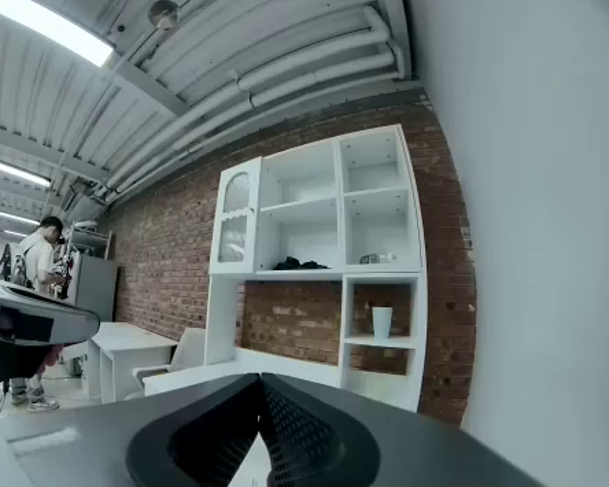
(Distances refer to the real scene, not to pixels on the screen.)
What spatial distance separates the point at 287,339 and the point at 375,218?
82.1cm

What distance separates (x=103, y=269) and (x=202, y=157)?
190.9 cm

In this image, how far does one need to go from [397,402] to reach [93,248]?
4163 millimetres

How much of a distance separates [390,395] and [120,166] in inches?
146.08

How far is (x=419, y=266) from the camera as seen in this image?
0.72m

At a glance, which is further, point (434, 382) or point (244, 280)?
point (244, 280)

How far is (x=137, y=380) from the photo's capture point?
907 millimetres

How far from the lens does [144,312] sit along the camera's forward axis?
1.66m

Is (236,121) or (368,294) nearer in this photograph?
(368,294)

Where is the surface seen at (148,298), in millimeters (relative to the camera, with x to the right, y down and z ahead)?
(-1587, 530, 1690)

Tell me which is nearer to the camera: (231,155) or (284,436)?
(284,436)

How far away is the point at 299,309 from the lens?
1.15 m

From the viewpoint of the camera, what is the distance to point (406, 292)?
0.98m

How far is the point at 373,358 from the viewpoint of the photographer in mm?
943

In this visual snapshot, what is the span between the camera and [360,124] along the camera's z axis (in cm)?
135.8

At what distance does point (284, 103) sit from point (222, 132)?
58.0 cm

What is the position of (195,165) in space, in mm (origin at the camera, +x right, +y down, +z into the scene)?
(-1082, -842, 1910)

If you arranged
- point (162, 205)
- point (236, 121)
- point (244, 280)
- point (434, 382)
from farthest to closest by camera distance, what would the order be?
point (162, 205) > point (236, 121) > point (244, 280) > point (434, 382)

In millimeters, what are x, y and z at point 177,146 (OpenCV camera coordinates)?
(-1139, -963, 1660)

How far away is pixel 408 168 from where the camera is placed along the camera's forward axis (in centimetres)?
83.6

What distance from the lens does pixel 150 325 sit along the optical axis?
1.58 metres

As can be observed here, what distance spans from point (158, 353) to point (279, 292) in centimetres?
105.0

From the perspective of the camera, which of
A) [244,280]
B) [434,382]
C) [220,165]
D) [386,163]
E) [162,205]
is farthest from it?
[162,205]
